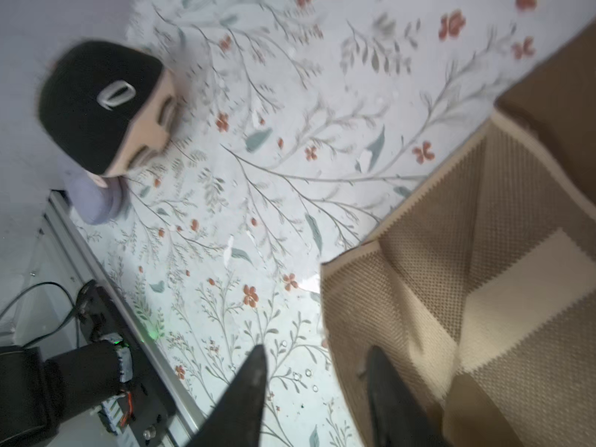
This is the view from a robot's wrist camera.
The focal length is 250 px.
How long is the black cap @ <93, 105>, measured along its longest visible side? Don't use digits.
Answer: ten centimetres
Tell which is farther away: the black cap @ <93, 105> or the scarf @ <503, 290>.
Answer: the black cap
